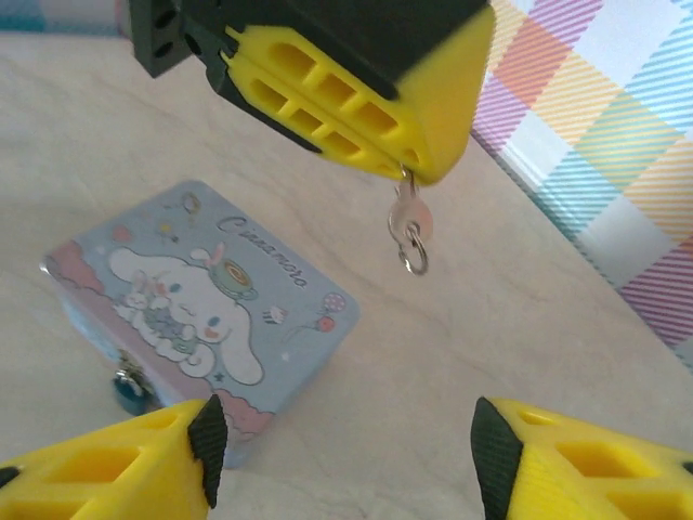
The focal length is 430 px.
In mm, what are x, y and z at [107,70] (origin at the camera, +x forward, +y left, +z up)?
(510, 283, 231)

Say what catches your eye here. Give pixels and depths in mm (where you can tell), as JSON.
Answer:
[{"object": "key", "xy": [409, 217], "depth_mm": 115}, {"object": "padlock", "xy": [132, 388], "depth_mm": 267}, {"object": "small ring", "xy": [414, 260]}]

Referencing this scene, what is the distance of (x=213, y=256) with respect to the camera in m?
0.297

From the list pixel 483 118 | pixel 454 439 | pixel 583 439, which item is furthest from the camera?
pixel 483 118

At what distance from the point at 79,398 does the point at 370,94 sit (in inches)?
11.69

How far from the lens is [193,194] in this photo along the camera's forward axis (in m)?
0.326

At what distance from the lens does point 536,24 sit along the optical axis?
574 millimetres

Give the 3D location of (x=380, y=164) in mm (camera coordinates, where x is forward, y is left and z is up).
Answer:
(117, -11, 27)

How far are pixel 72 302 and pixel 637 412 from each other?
0.501 metres

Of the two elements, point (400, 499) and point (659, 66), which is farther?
point (659, 66)

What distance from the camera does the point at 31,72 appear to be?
1.548 ft

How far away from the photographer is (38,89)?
0.457 m

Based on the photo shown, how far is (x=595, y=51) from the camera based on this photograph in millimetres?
520

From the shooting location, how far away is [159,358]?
0.244m

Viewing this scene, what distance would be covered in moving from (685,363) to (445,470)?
372mm

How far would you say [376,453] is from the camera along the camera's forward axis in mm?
320

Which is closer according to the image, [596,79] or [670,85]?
[670,85]

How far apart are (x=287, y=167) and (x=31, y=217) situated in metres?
0.253
